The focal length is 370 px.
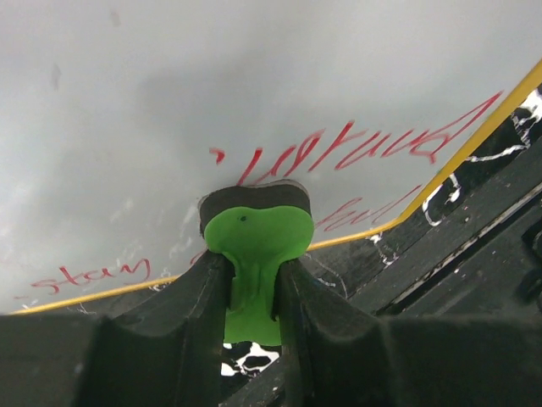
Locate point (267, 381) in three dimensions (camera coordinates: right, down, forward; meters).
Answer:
(-0.003, 0.122, 0.250)

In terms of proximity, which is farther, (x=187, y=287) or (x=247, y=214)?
(x=247, y=214)

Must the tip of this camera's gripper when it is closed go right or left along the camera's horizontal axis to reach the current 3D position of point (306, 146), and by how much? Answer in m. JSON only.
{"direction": "right", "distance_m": 0.019}

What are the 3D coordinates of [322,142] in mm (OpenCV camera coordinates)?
(16, -19, 115)

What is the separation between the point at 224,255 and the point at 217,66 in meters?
0.064

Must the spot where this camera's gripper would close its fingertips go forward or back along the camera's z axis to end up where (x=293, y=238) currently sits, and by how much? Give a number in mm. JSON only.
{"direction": "back", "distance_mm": 27}

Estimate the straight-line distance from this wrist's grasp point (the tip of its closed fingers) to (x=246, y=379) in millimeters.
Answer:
141

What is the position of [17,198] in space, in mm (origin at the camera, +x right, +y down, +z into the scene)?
(-78, -1, 108)

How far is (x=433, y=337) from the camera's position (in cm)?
3.2

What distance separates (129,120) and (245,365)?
0.658 feet

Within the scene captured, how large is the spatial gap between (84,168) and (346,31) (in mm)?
79

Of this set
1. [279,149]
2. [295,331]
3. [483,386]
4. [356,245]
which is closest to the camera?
[483,386]

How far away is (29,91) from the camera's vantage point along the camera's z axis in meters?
0.080

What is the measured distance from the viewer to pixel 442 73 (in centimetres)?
10.2

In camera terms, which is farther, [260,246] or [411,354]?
[260,246]

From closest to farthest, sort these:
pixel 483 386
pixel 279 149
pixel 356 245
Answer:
pixel 483 386 → pixel 279 149 → pixel 356 245

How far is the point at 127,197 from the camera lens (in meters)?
0.120

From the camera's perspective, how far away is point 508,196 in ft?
0.790

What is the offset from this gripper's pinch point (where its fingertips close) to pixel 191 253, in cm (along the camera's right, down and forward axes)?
(-2.8, 0.4, 1.6)

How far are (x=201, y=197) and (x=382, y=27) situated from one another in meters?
0.074

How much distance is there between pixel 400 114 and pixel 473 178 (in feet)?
0.494

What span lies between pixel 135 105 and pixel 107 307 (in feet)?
0.594

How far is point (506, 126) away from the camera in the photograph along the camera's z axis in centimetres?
23.0

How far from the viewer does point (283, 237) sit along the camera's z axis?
12.1 centimetres

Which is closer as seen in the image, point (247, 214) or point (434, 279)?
point (247, 214)

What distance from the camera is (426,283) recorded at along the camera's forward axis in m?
0.248

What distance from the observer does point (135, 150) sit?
10.2 cm
